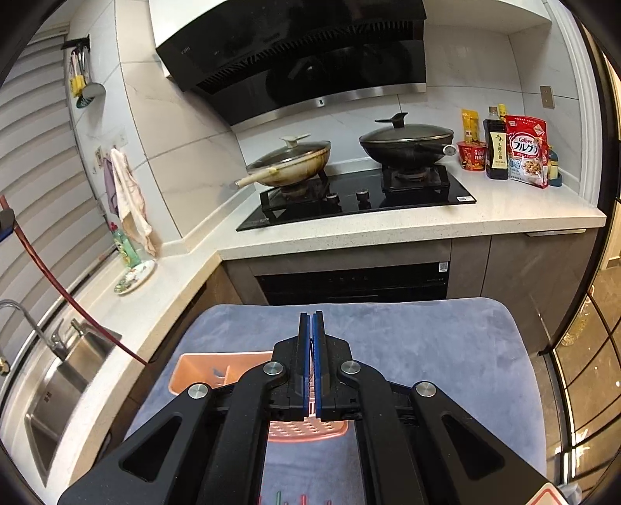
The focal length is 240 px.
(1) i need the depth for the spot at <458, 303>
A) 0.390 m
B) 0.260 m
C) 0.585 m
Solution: A) 0.390 m
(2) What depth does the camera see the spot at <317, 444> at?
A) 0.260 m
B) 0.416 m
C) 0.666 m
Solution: A) 0.260 m
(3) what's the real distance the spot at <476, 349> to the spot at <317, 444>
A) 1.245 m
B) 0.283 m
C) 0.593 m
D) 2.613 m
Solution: B) 0.283 m
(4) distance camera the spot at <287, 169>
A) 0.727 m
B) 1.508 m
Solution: A) 0.727 m
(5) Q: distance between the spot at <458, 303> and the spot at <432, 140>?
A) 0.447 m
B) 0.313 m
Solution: A) 0.447 m
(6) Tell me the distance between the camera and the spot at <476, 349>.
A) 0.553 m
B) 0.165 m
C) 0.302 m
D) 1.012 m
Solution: C) 0.302 m
